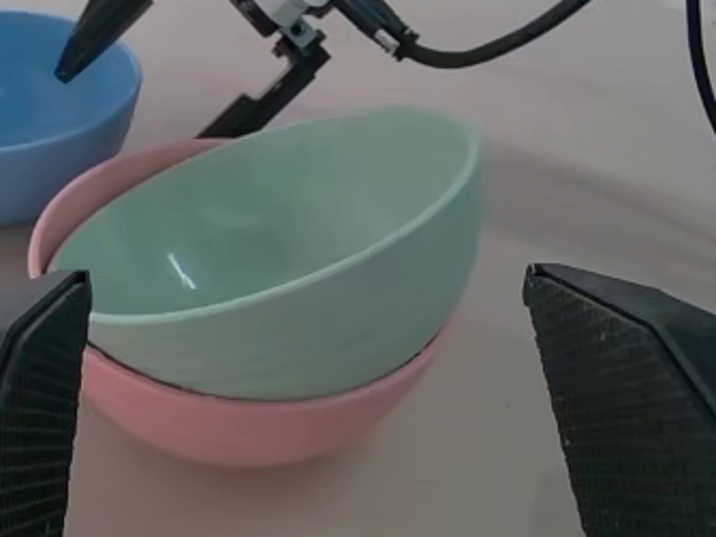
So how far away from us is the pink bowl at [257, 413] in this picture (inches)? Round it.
8 inches
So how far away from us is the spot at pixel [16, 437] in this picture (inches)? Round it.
3 inches
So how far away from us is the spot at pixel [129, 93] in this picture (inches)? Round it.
13 inches
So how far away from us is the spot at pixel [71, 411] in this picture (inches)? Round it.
4 inches
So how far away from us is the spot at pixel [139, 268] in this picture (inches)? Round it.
11 inches
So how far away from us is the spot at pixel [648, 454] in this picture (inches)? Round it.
3 inches
